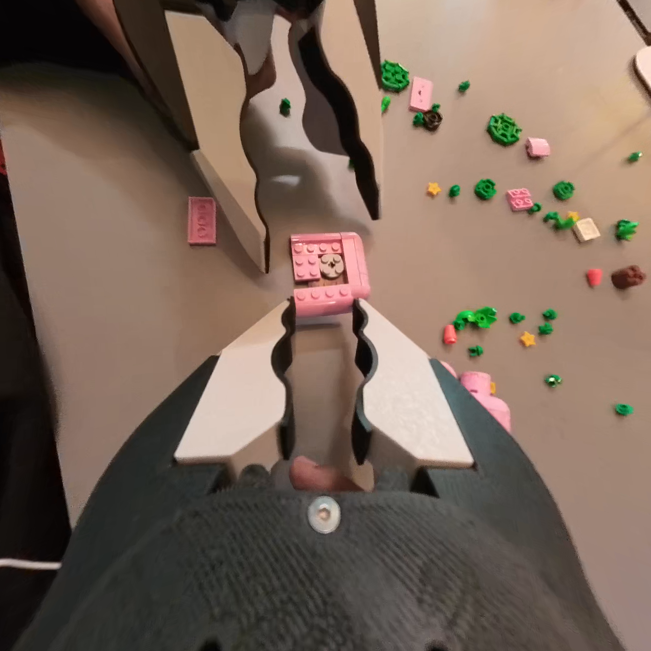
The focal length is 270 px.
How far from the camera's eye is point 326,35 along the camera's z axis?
0.121 m

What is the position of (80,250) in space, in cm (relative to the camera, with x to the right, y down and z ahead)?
(-14.3, -4.4, 15.9)

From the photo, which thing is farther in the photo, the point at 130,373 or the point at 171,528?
the point at 130,373

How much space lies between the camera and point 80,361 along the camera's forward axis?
14.6cm

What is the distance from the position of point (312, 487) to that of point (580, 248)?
0.263m

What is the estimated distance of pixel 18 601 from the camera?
0.397ft

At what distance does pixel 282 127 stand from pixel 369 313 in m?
0.169

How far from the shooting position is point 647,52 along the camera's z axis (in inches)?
10.99

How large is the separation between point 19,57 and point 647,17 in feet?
1.942

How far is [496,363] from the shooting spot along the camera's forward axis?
0.182 m

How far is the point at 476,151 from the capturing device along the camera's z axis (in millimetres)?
222

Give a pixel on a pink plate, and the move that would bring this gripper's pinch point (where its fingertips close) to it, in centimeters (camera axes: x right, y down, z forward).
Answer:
(201, 220), offset (-7.8, -5.2, 2.0)

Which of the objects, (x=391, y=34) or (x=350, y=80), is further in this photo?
(x=391, y=34)

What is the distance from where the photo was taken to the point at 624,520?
0.170 m

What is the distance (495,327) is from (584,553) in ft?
0.463

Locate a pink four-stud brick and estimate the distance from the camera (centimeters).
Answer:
(322, 299), 15.0 centimeters

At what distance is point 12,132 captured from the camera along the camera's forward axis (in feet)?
0.550

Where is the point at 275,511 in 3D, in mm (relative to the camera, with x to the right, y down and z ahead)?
(-9, 34, 50)

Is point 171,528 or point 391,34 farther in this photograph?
point 391,34
